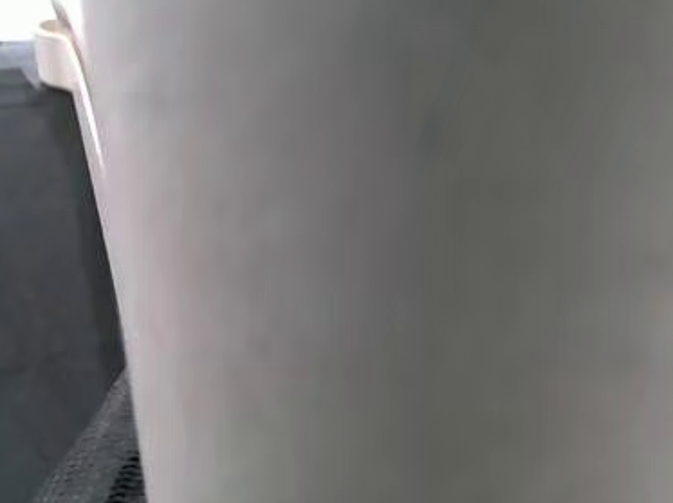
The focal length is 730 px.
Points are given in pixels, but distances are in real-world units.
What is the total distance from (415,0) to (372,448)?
3.5cm

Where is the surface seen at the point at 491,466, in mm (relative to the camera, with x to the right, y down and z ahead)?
(13, 18, 61)

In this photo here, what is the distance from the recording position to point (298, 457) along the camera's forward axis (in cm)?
6.2

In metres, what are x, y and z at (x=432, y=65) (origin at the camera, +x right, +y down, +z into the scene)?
(0.006, -0.012, 0.050)

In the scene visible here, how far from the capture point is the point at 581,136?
0.169 feet

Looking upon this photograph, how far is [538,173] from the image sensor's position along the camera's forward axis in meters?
0.052

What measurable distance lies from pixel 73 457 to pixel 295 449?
27 millimetres

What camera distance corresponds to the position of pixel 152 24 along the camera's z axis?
5.5 cm

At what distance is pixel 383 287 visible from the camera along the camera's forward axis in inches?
2.20

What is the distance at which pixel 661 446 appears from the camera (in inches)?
2.51

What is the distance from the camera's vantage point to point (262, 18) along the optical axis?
0.051 m

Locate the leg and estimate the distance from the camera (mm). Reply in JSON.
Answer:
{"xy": [423, 246], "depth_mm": 54}

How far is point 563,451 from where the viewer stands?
0.201 ft
